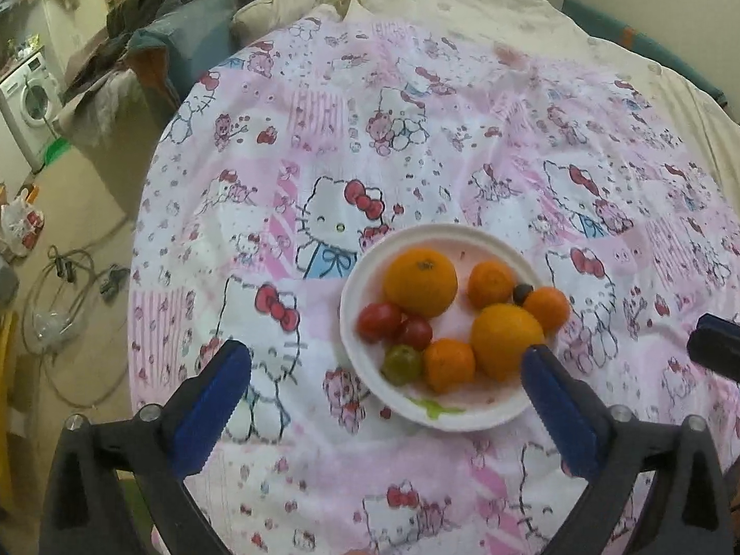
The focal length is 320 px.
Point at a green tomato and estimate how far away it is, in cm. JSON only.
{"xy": [402, 365], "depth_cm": 23.0}
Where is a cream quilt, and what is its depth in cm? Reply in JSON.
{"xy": [461, 8], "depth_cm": 91.0}
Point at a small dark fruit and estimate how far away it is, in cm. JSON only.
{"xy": [522, 293], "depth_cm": 27.6}
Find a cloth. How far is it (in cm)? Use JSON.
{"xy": [434, 139], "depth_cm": 40.6}
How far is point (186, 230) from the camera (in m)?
0.303
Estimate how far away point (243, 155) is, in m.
0.352
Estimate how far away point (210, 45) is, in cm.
38.9
